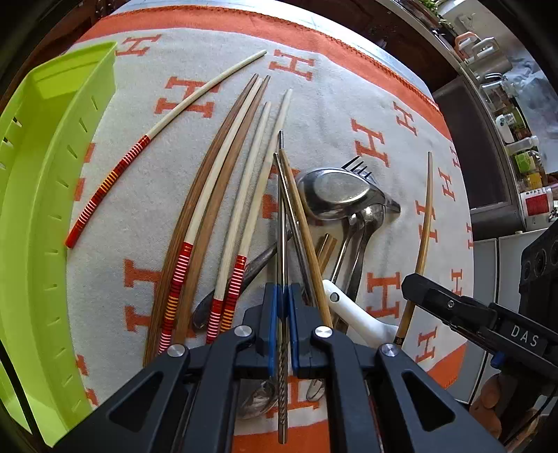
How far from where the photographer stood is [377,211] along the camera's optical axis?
0.160 meters

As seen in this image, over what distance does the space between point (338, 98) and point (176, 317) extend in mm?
239

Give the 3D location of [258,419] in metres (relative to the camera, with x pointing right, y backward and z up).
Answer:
(-0.014, -0.115, -0.135)

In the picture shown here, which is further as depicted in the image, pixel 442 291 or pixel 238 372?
pixel 442 291

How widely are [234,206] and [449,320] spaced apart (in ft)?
0.512

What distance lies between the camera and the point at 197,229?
120mm

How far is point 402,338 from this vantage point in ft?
0.396

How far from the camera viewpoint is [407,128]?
0.225 metres

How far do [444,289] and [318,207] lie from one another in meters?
0.104

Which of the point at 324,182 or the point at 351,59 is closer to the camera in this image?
the point at 324,182

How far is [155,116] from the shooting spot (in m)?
0.120

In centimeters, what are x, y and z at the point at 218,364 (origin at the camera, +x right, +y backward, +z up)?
(-2.0, -6.0, -4.2)

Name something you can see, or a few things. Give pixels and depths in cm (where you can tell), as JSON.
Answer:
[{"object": "white ceramic spoon", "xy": [356, 314], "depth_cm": 13.7}, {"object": "fork", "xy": [362, 172]}, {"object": "steel chopstick", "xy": [281, 209], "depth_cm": 13.7}, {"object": "lime green slotted tray", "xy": [52, 174]}]

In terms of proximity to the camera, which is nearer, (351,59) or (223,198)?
(223,198)

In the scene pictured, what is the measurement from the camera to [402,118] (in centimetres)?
22.5

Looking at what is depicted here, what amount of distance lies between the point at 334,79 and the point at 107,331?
30.6cm

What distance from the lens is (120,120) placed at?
4.31 inches

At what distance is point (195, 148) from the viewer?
128mm
